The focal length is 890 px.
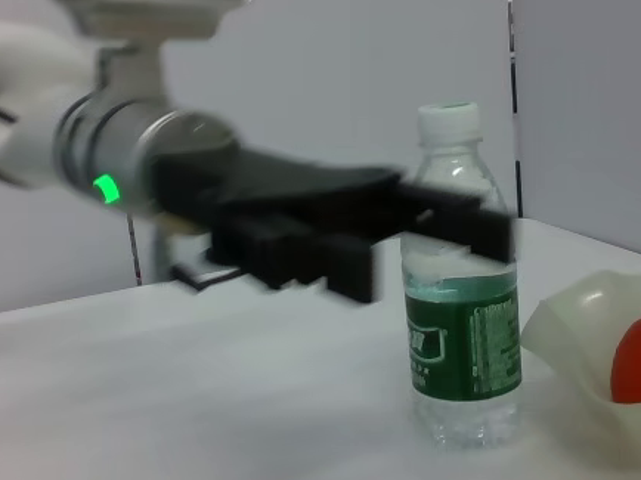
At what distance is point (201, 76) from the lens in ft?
2.749

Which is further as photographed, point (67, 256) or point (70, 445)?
point (67, 256)

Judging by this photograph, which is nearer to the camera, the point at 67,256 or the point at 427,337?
the point at 427,337

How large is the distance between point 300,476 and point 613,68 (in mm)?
487

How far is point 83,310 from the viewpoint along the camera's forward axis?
0.782 metres

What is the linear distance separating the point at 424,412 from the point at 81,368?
28.4 cm

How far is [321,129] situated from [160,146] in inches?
20.34

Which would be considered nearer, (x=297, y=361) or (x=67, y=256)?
(x=297, y=361)

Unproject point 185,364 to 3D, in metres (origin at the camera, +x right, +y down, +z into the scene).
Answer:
(-0.095, 0.087, 0.634)

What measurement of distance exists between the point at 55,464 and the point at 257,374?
0.146 meters

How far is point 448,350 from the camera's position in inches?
17.82

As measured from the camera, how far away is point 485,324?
1.469 ft

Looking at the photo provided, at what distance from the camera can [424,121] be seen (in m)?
0.444

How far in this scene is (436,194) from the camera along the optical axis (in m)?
0.360

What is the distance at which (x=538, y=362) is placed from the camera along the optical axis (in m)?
0.572

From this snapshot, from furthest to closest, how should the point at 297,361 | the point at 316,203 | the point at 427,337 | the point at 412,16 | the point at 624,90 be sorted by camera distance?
the point at 412,16, the point at 624,90, the point at 297,361, the point at 427,337, the point at 316,203

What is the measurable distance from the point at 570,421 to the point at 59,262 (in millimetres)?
522

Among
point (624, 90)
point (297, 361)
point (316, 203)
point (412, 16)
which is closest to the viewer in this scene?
point (316, 203)

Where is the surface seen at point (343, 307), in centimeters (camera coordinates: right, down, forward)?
(1.8, 5.5, 72.0)

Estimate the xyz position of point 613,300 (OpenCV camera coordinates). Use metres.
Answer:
(0.175, 0.036, 0.531)

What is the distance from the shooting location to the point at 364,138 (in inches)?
35.18

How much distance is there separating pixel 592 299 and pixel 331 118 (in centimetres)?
41.3

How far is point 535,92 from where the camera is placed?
2.907 feet
